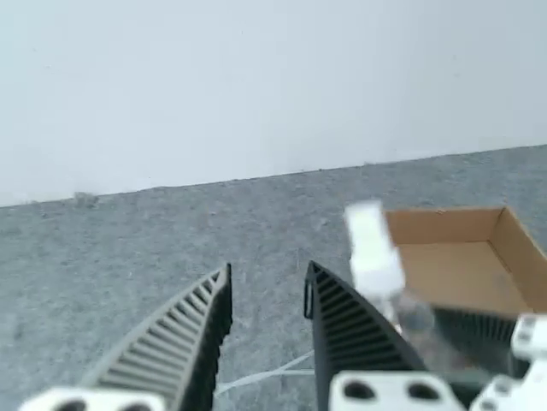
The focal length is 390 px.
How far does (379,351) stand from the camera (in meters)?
0.083

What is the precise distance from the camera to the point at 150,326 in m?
0.094

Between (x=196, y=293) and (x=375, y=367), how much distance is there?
0.053 m

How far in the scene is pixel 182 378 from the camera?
79 mm

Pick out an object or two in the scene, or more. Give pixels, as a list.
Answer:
- box (461, 257)
- held bottle (375, 252)

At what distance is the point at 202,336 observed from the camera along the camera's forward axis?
92 mm

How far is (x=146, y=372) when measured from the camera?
8.1cm

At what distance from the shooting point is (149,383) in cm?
7.9

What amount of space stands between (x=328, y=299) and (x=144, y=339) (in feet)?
0.156

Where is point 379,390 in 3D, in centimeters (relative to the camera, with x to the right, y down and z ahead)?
(2.0, 3.3, 6.9)

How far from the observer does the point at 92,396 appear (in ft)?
0.236

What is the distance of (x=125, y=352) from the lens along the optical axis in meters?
0.086

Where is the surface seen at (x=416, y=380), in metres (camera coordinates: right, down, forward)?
(0.028, 0.033, 0.073)
